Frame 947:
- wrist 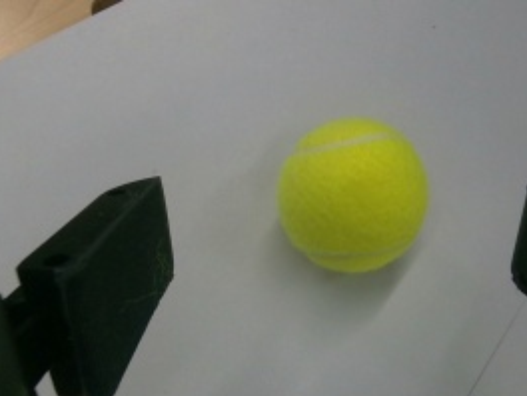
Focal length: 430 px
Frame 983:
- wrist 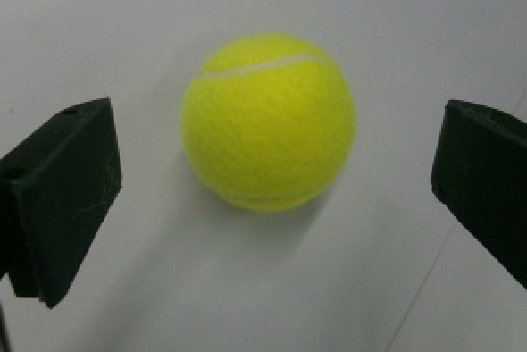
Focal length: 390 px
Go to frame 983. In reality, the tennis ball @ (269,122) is 6.2 centimetres wide.
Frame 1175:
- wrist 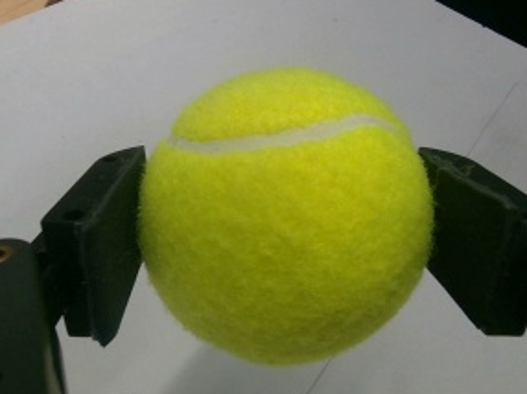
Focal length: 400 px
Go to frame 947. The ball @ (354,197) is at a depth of 16.5 centimetres.
